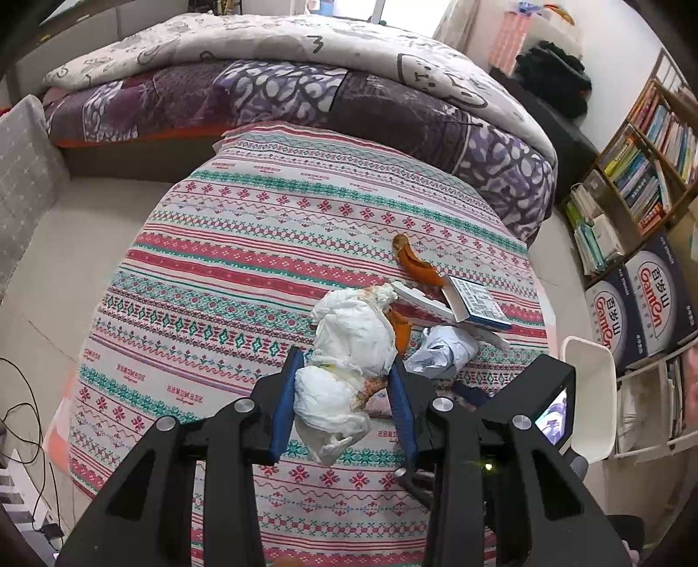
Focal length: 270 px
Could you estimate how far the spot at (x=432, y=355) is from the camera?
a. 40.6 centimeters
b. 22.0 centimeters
b
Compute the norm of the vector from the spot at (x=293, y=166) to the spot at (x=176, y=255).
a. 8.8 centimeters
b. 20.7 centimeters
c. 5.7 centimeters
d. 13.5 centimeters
b
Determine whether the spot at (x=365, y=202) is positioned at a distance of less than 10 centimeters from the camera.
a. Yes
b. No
b
